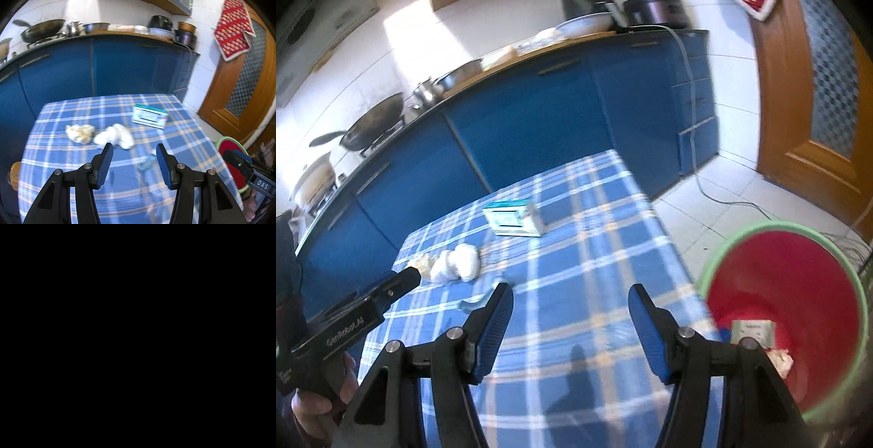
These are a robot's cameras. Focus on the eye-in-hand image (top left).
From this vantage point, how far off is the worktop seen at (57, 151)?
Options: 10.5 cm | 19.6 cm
19.6 cm
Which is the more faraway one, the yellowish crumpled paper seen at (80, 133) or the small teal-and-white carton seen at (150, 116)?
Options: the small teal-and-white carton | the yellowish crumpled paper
the small teal-and-white carton
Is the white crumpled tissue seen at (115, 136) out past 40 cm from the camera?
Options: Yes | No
No
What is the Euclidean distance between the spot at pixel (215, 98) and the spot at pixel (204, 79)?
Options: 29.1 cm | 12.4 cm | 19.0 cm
29.1 cm
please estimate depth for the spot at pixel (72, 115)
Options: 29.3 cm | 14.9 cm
29.3 cm
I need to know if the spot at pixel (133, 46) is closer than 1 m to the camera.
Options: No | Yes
Yes
